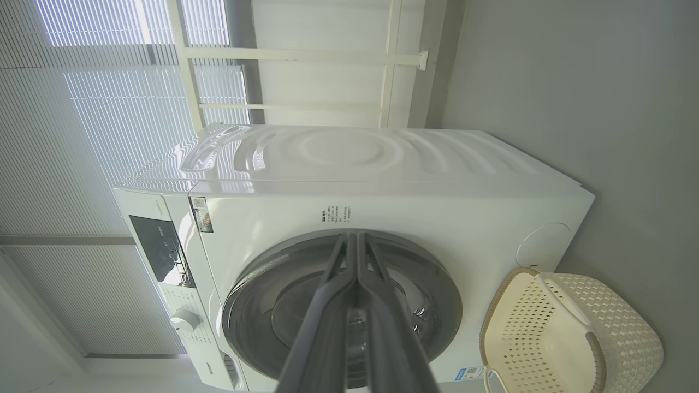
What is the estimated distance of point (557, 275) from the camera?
0.462 metres

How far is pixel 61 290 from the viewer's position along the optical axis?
180.5cm

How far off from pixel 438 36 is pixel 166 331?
8.667ft

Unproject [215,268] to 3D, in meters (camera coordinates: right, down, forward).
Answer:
(-0.239, 0.090, 0.484)

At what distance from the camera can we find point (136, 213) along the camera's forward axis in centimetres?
43.4

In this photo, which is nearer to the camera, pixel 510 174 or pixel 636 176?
pixel 636 176

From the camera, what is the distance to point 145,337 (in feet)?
6.946

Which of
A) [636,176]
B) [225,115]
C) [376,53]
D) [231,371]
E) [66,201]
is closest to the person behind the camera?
[636,176]

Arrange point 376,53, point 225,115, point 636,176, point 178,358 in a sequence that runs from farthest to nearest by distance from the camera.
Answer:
point 178,358 > point 225,115 > point 376,53 > point 636,176

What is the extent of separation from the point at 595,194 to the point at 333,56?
1.080 m

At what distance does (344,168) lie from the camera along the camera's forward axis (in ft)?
1.728

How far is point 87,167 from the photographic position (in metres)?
1.449

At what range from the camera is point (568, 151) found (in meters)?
0.542

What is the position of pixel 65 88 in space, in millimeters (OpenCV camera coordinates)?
(-1398, -649, 1255)

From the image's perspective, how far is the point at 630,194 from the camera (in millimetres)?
418

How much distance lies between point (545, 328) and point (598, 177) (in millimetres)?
341

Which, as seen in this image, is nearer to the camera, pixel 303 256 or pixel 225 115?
pixel 303 256

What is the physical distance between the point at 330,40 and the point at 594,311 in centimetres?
128.5

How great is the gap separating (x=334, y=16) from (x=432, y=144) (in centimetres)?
81.7

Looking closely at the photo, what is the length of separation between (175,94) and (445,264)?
152.2cm

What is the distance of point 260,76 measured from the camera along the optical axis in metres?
1.228

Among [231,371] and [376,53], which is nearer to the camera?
[231,371]

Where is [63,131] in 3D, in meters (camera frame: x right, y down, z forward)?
(-1.484, -0.458, 1.332)
